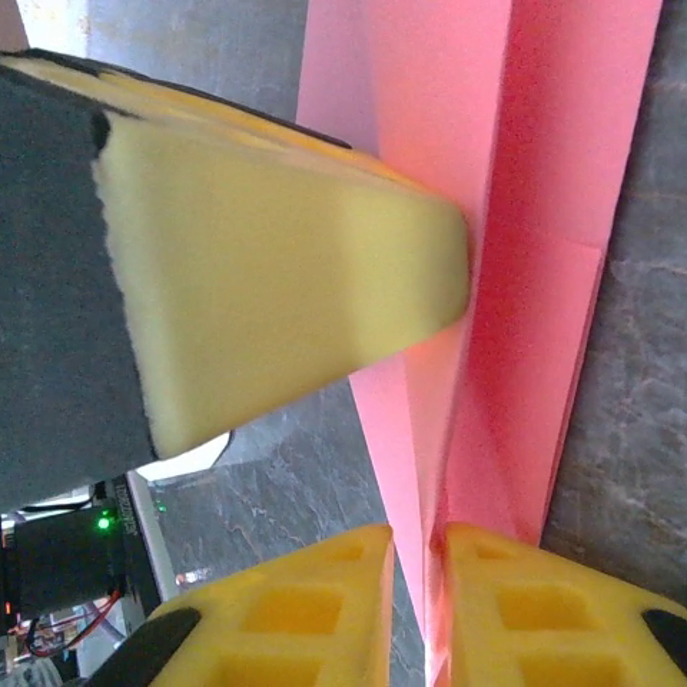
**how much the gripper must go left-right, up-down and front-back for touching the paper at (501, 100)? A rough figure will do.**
right by 0.01 m / up by 0.07 m / forward by 0.02 m

